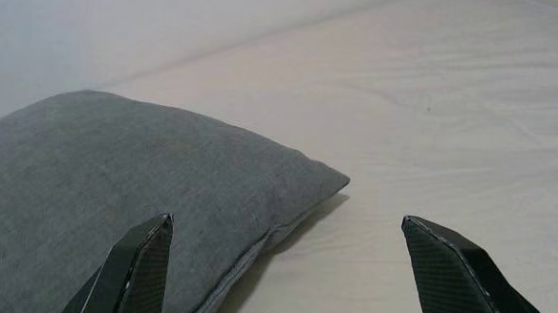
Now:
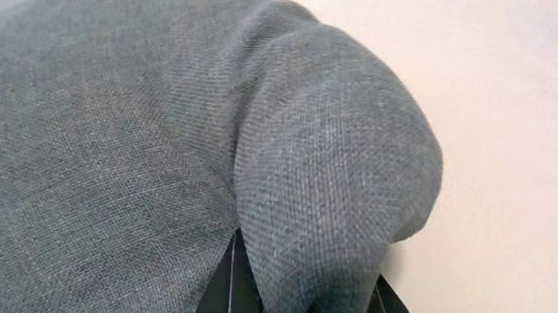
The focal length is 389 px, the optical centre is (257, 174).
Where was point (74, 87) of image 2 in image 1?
out of view
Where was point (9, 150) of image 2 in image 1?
out of view
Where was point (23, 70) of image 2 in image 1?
out of view
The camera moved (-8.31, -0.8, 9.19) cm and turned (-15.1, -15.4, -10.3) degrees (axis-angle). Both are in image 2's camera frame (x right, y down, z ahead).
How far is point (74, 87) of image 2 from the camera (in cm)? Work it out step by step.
Match in image 1: out of view, so can't triangulate
Depth by eye ≈ 11.4 cm
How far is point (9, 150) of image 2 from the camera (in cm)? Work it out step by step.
Match in image 1: out of view, so can't triangulate
Depth by eye ≈ 10.7 cm
